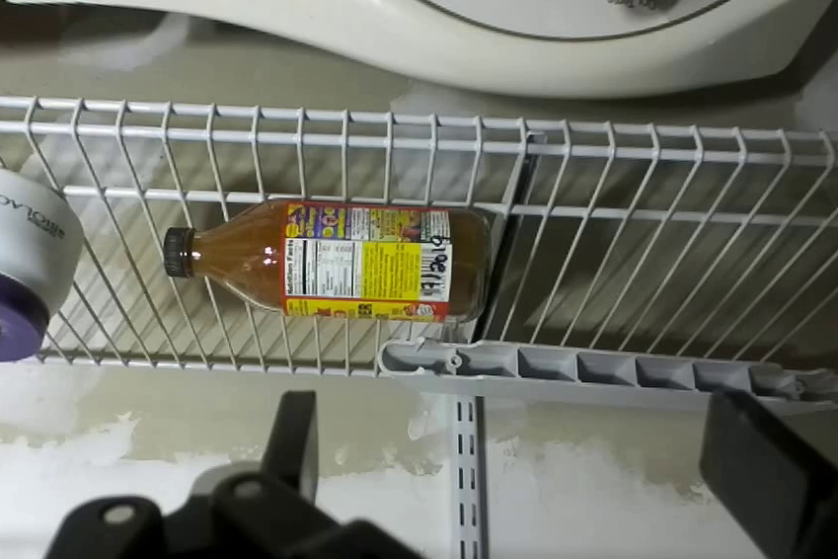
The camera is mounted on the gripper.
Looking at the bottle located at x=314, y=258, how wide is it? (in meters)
0.065 m.
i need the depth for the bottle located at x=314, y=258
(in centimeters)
40.9 cm.
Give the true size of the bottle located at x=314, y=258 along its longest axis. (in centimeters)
18.9 cm.
